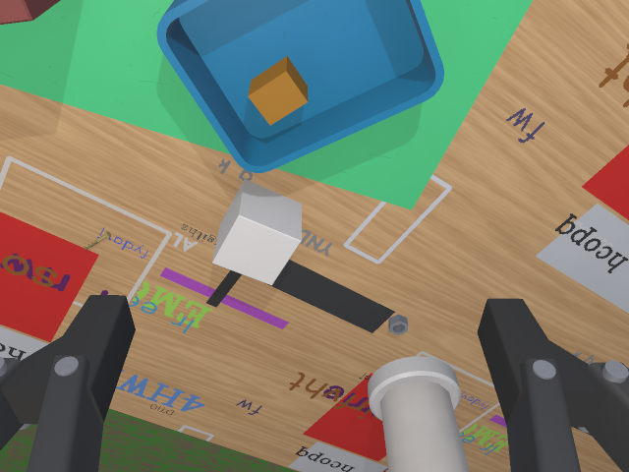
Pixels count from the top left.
Judging by depth only, is the cube at (258, 233) nearer to the viewer than the bolt at (98, 240)?
A) Yes
B) No
A) Yes

Which of these is closer to the viewer: the point at (396, 99) or the nut at (400, 322)?
A) the nut at (400, 322)
B) the point at (396, 99)
B) the point at (396, 99)

Determine whether the tray at (327, 49) is located at a distance greater than 20 inches from the camera.
A) No
B) Yes
A) No

Of the two, the point at (189, 390) and the block at (278, 90), which one is farther back?
A) the point at (189, 390)
B) the block at (278, 90)
A) the point at (189, 390)

From the camera, how far is the point at (86, 41)?
A) 13.0 inches
B) 45.7 inches
C) 24.4 inches
D) 85.5 inches
A) 13.0 inches

